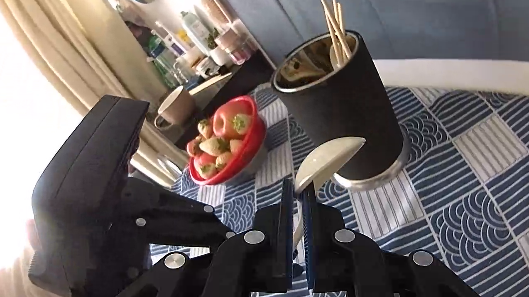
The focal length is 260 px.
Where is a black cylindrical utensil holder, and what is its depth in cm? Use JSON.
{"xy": [346, 101], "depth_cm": 22.9}
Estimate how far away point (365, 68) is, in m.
0.229
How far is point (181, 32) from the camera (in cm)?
82.3
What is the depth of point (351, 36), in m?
0.254
